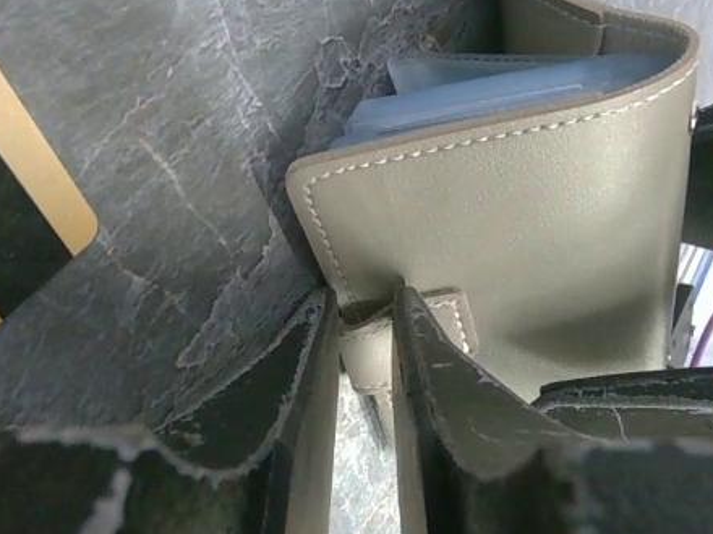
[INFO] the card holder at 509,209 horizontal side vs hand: Right.
